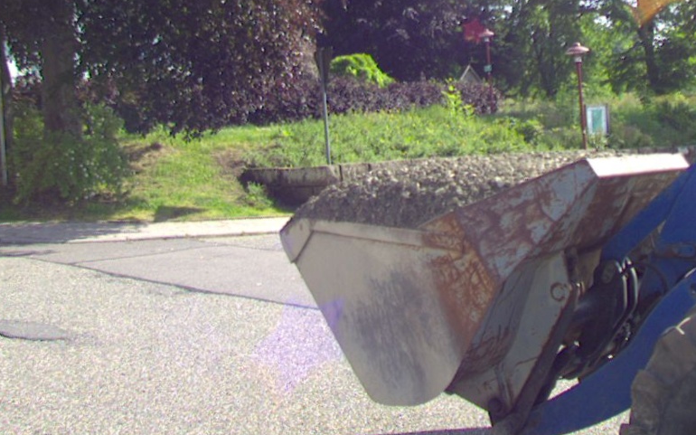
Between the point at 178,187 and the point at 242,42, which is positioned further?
the point at 178,187

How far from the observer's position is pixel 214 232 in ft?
41.9

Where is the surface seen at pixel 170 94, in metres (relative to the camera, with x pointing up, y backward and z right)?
(1.97, -14.77, -2.91)

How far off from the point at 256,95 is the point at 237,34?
979 millimetres

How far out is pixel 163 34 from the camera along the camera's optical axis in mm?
13946

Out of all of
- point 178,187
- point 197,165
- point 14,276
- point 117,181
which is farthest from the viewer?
point 197,165

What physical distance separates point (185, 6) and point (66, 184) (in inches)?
128

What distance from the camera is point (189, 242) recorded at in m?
11.9

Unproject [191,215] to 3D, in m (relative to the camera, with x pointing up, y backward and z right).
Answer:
(0.04, -13.92, -2.40)

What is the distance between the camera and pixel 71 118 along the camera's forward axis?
16.5 m

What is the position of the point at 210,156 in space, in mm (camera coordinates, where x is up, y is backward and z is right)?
(1170, -17496, -2669)

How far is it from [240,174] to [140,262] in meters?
7.04

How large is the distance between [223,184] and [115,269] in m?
6.84

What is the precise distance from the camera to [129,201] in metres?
14.5

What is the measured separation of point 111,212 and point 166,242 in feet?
8.22

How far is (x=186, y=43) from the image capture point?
47.9 feet

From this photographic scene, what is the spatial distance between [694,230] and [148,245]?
8889mm

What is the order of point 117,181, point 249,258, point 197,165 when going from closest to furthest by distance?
point 249,258, point 117,181, point 197,165

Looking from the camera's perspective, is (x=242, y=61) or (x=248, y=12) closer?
(x=248, y=12)

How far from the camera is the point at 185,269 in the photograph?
911 cm

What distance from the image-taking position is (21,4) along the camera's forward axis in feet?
37.2

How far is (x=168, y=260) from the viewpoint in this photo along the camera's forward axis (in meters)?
9.89

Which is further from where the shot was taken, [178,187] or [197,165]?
[197,165]
